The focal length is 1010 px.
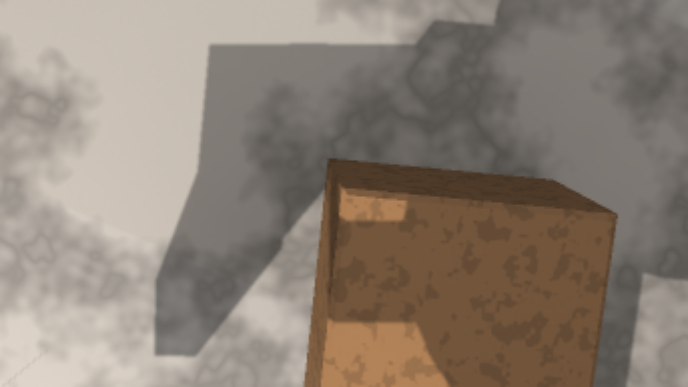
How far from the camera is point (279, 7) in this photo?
0.157 m

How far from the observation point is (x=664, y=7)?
162mm

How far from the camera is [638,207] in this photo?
0.167 meters

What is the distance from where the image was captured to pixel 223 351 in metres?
0.166

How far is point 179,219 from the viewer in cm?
16.2

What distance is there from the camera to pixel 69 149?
15.8cm

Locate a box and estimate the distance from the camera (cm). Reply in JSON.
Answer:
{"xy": [450, 343], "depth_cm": 13.5}

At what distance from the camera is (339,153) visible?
16.2 centimetres

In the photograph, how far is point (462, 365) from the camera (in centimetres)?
13.6
